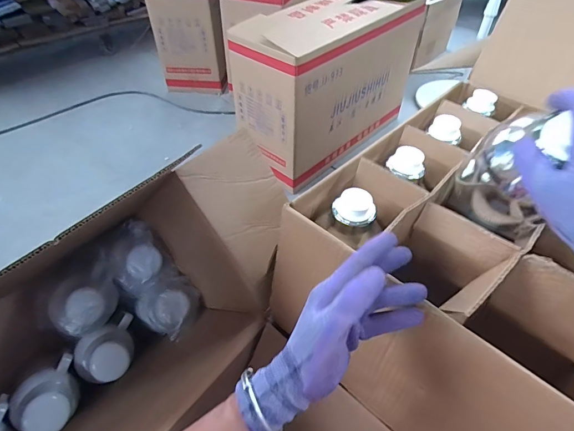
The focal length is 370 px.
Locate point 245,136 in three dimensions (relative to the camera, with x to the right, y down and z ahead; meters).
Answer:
(-0.072, -0.137, 0.645)

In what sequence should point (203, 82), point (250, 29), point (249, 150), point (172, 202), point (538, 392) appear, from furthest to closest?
point (203, 82), point (250, 29), point (172, 202), point (249, 150), point (538, 392)

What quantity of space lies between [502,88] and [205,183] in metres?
0.58

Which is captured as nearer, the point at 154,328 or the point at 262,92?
the point at 154,328

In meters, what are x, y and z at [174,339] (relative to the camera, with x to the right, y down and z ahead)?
(-0.241, 0.266, 0.809)

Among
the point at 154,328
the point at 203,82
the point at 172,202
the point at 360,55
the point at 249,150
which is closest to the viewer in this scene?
the point at 249,150

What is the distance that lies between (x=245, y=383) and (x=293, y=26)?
1.12 m

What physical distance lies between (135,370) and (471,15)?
2.56m

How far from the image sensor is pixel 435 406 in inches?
17.18

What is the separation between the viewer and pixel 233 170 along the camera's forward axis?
63.8cm

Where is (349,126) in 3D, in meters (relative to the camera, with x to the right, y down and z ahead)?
(0.248, -0.356, 1.481)

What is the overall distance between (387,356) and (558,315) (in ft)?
0.62

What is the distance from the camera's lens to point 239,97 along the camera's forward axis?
4.391 feet

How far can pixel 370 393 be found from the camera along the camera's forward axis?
0.50 meters

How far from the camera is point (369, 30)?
1.27m

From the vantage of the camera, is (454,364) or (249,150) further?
(249,150)

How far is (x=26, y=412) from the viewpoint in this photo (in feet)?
2.28

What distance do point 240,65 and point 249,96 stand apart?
0.11 m

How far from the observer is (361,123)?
153.7 cm

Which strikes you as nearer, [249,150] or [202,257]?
[249,150]

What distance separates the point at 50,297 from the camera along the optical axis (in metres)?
0.81

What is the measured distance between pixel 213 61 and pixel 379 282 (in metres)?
1.87

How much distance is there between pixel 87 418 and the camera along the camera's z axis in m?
0.75
